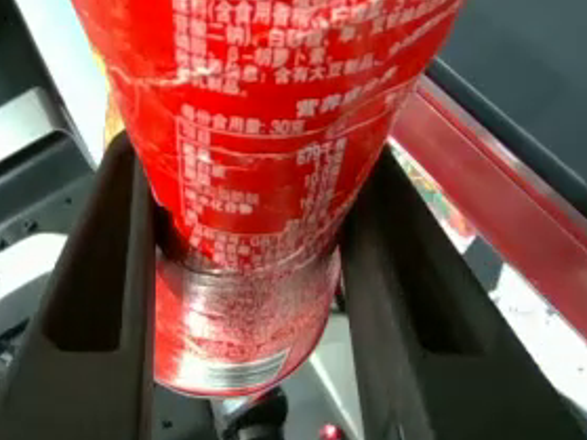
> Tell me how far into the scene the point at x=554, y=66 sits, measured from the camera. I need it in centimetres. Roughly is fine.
29 centimeters
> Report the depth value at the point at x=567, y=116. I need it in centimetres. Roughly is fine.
28 centimeters
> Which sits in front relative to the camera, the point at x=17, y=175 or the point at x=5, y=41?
the point at x=17, y=175
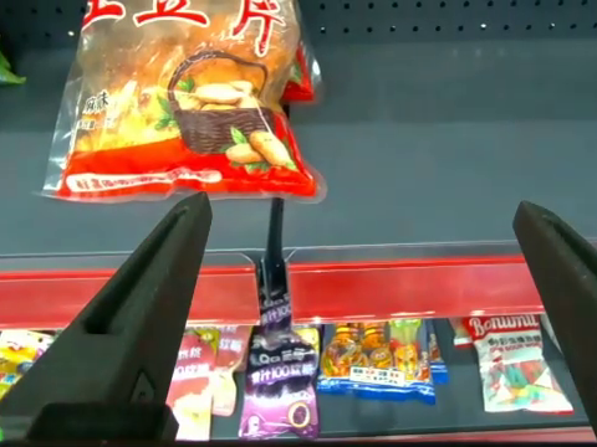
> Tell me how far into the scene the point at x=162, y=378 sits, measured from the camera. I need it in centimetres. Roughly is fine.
9 centimeters
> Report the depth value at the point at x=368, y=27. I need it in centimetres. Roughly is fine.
43 centimeters
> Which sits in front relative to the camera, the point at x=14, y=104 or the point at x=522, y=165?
the point at x=522, y=165
